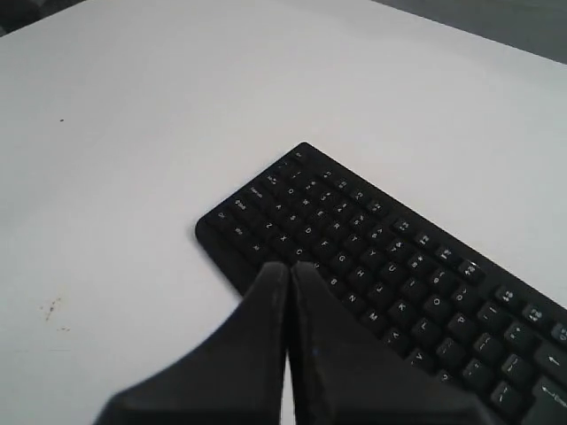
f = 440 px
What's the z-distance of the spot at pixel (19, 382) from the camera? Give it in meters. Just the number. 0.314
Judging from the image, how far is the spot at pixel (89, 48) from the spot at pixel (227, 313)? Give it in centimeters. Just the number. 48.1
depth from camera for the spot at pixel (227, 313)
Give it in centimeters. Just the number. 33.2
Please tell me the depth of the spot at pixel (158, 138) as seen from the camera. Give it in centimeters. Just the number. 48.0
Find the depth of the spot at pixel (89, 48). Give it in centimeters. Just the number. 62.8
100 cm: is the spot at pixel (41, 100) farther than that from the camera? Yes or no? No
